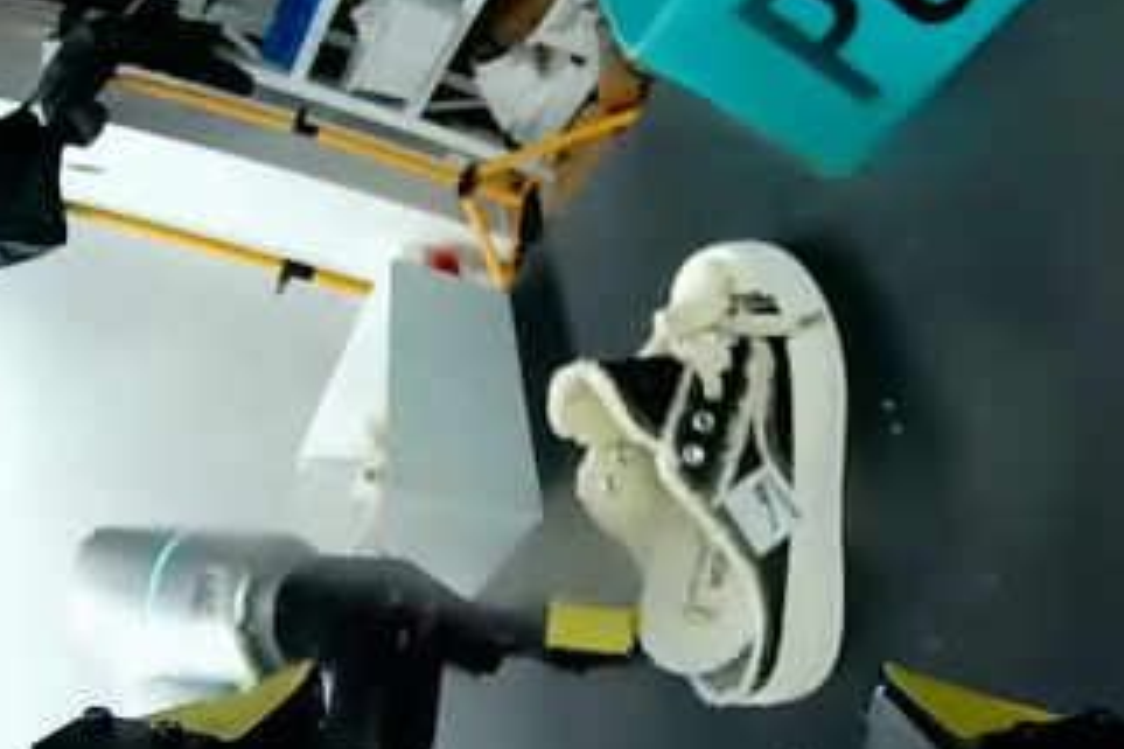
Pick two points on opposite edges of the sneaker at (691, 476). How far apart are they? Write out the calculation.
True size ~ 13.6 cm
Opposite edges: (579, 476), (842, 476)
Size in pixels = 842 - 579 = 263 px
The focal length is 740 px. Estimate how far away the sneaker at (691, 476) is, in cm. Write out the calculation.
Distance from the camera = focal length * true size / size in pixels = 740 * 13.6 / 263 = 38.3 cm
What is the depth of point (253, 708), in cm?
9.4
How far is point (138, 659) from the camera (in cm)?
38.1
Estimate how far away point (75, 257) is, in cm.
181.8
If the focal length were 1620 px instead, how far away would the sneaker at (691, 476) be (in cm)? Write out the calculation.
Distance from the camera = focal length * true size / size in pixels = 1620 * 13.6 / 263 = 83.8 cm
